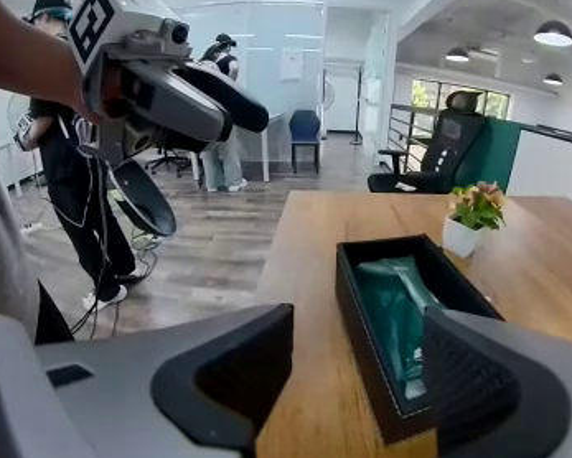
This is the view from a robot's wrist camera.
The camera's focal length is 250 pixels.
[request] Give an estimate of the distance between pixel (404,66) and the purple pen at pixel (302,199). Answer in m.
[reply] no purple pen in view
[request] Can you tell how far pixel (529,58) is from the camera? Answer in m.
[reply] roughly 2.97m
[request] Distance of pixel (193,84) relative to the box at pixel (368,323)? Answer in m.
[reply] roughly 0.27m
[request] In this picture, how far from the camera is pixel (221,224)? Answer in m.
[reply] roughly 2.20m
